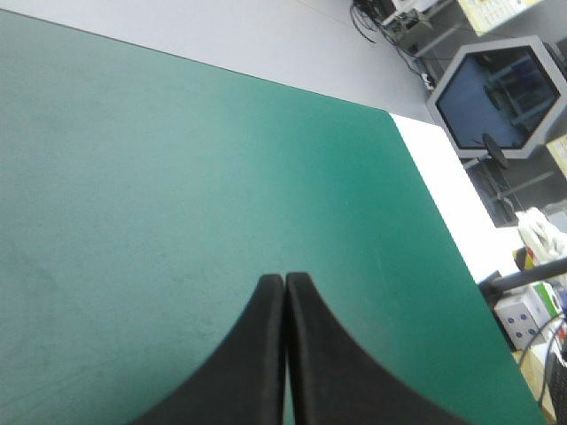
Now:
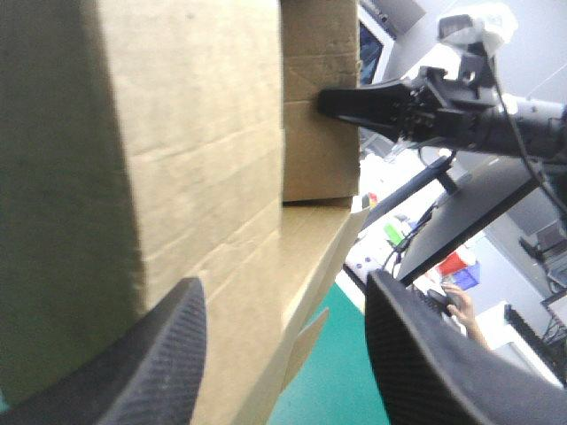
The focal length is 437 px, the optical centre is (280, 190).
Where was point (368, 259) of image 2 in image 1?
[523, 317]
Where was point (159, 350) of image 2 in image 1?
on the gripper
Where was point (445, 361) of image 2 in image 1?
on the gripper
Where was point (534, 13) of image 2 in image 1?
out of view
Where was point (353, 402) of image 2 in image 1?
out of view
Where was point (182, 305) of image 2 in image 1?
on the gripper
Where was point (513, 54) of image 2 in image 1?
out of view
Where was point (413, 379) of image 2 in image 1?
on the gripper
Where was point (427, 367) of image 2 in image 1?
on the gripper
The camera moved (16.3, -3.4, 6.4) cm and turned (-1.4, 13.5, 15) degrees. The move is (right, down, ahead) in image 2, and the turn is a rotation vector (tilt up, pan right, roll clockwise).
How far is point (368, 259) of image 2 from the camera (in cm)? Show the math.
Same point in image 1: (523, 317)
Lens distortion: small
Without the rotation = (523, 317) rotated by (1.4, -13.5, -15) degrees = (422, 246)
Parallax in x = 422 - 368 = 54 px
Pixels from centre = 422 - 280 = 142 px
Depth = (focal length × move right - pixels from centre × move ahead) / parallax = (437 × 16.3 - 142 × 6.4) / 54 = (7123.1 - 908.8) / 54 = 6214.3 / 54 = 115.1 cm
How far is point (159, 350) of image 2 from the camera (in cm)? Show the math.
Same point in image 1: it moves with the camera, so can't triangulate
Depth by eye ≈ 8.2 cm
